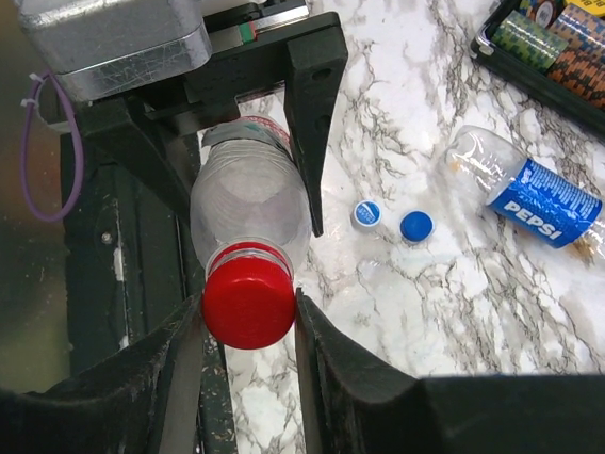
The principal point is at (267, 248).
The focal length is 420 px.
**Could you estimate how far the bottle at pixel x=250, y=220 is from the gripper's fingertips in each direction? Please give signed x, y, z in centimeters, where the axes are x forward, y right, z down.**
(2.6, -0.1, -3.1)

